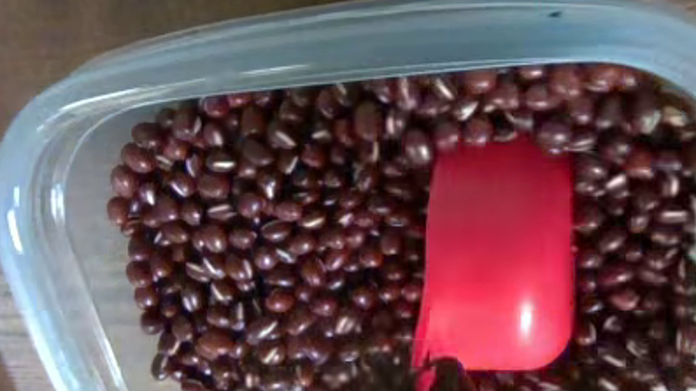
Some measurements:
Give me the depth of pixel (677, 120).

approximately 10.3 cm

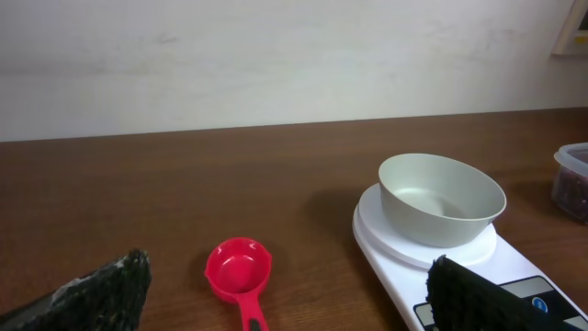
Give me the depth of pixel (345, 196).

approximately 42.1 cm

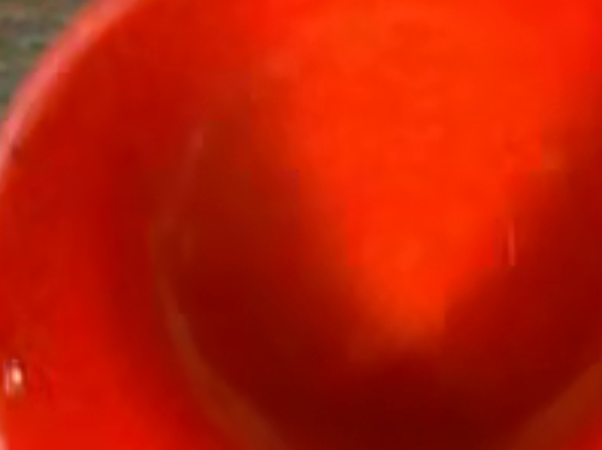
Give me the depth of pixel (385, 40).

approximately 8.6 cm

